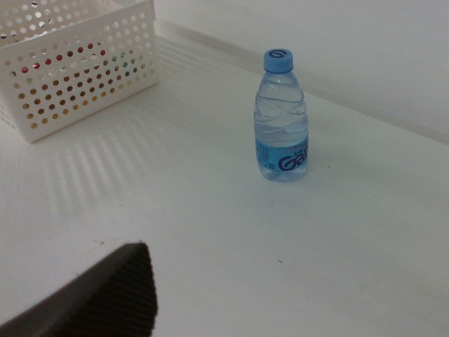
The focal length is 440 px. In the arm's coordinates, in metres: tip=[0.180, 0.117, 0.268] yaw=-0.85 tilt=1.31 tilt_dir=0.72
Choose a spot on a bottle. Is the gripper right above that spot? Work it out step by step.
Bottle: at (281, 121)
Spot straight below the gripper: below the picture
Gap right in the picture ≈ -0.022 m
Gap up in the picture ≈ 0.366 m
Picture right, in the arm's axes = (cos(yaw), sin(yaw)) = (cos(-0.85), sin(-0.85)) = (0.660, -0.751)
Picture up, in the arm's axes = (-sin(yaw), cos(yaw)) = (0.751, 0.660)
Move = gap right * picture right + gap up * picture up = -0.022 * (0.660, -0.751) + 0.366 * (0.751, 0.660) = (0.260, 0.258) m
New position = tip + move = (0.180, 0.117) + (0.260, 0.258) = (0.440, 0.375) m
Distance to move = sqrt(0.260^2 + 0.258^2) = 0.366 m
Lined up (within 0.02 m)? 0.366 >= 0.02, so no
